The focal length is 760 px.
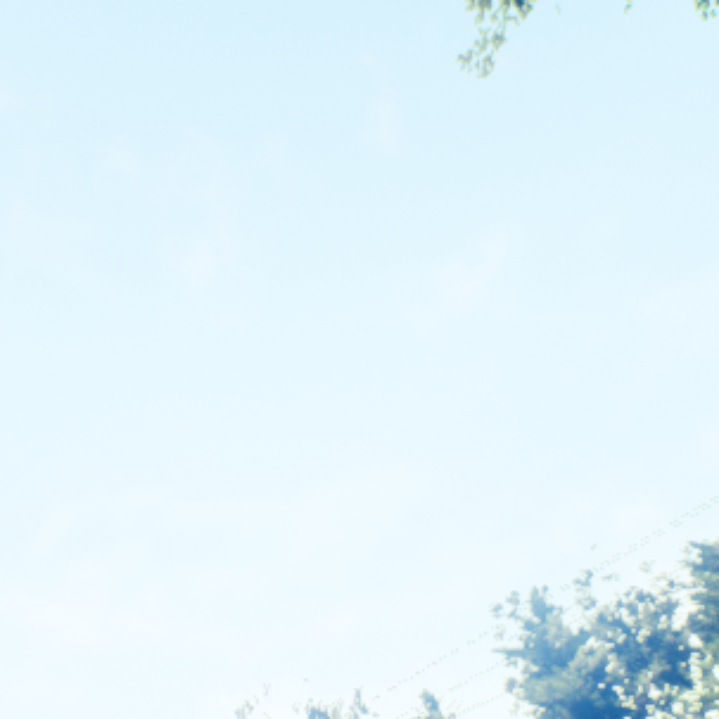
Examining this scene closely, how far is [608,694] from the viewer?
21.6 m

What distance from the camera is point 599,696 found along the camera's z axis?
19.8 metres

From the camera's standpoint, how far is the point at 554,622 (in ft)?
73.4

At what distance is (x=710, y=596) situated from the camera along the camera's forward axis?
61.9 feet

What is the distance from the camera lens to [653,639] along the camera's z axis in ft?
130

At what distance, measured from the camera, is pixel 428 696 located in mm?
25148
